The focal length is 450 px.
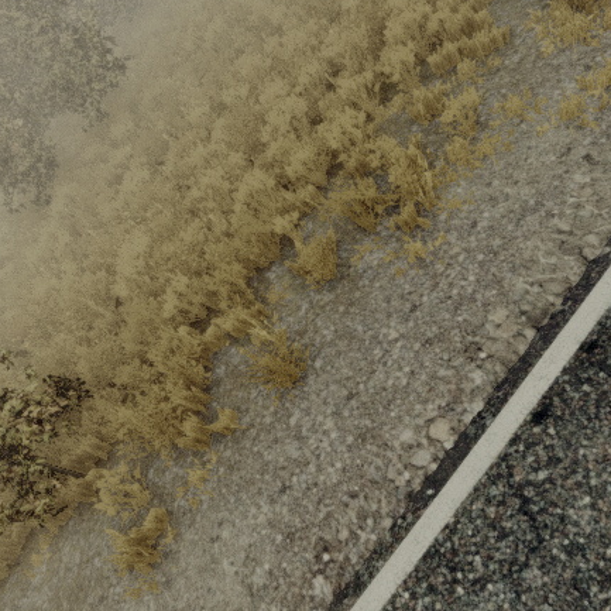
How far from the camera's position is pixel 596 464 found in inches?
99.1

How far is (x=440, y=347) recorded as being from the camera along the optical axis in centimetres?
375

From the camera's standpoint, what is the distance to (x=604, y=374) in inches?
110

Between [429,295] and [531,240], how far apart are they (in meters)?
0.96

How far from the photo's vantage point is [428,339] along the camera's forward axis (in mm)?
3862

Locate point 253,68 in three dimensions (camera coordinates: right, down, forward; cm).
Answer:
(-94, -436, 903)

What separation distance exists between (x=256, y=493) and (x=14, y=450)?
9.55 ft

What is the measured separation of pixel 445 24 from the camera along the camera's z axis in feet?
19.5

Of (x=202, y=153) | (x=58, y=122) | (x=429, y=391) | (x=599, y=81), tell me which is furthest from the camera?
(x=58, y=122)

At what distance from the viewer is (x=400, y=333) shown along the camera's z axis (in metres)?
4.06

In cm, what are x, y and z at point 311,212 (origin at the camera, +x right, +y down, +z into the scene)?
(9, -114, 589)

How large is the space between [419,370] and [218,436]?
2204 mm

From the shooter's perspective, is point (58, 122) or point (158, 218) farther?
point (58, 122)

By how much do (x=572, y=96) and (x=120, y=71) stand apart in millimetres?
10598

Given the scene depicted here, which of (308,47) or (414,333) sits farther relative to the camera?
(308,47)

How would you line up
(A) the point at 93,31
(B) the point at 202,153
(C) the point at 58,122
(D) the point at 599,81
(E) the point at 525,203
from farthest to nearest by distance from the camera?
(C) the point at 58,122 → (A) the point at 93,31 → (B) the point at 202,153 → (D) the point at 599,81 → (E) the point at 525,203

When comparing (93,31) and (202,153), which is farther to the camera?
(93,31)

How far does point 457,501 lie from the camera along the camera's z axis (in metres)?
2.85

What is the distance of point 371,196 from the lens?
14.9 feet

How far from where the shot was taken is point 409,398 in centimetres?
364

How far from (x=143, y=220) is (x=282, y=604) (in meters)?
7.40

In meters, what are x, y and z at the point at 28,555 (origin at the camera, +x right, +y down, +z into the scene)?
(-3.30, 3.01, 5.30)

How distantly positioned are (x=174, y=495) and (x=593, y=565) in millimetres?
3683
